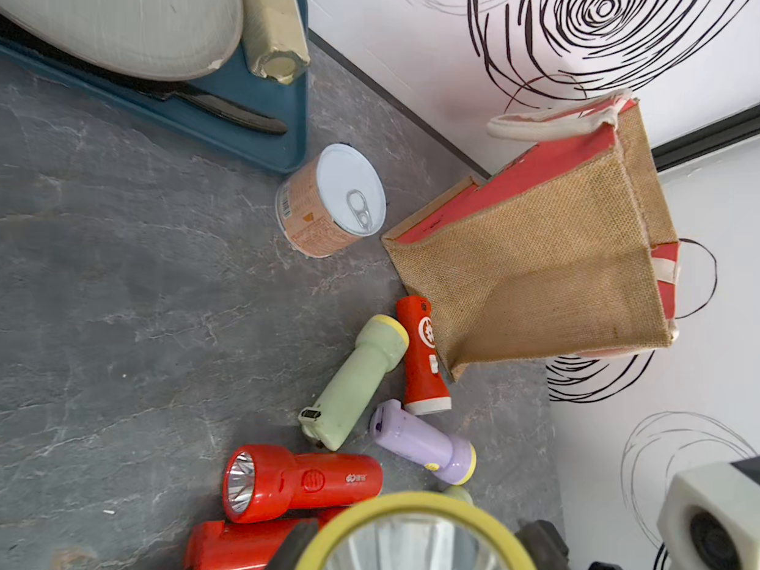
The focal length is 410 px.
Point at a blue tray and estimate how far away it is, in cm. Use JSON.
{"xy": [295, 99], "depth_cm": 39.1}
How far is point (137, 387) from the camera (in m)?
0.255
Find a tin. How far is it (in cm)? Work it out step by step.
Position in the image: (332, 200)
Endpoints: (279, 225), (378, 176)
Size in pixels = sqrt((378 - 279)**2 + (225 - 176)**2) = 110 px
Physical size ~ 9.6 cm
Distance = focal length * physical size / size in pixels = 410 * 9.6 / 110 = 35.8 cm
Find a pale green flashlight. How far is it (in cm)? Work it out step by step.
Position in the image: (359, 377)
Endpoints: (313, 441), (396, 321)
Size in pixels = sqrt((396 - 313)**2 + (441 - 321)**2) = 146 px
Physical size ~ 12.0 cm
Distance = focal length * physical size / size in pixels = 410 * 12.0 / 146 = 33.7 cm
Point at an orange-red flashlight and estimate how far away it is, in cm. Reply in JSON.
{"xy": [426, 353], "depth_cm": 41.9}
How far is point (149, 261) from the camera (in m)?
0.274
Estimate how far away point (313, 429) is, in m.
0.318
